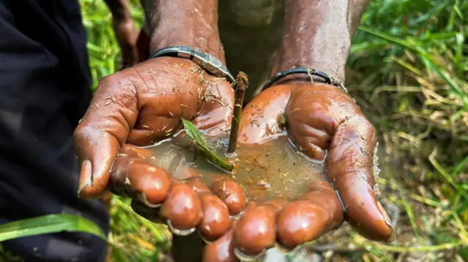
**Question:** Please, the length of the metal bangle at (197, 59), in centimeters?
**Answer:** around 6.7cm

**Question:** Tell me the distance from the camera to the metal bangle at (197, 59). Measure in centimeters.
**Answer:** I'd say 63.1cm.

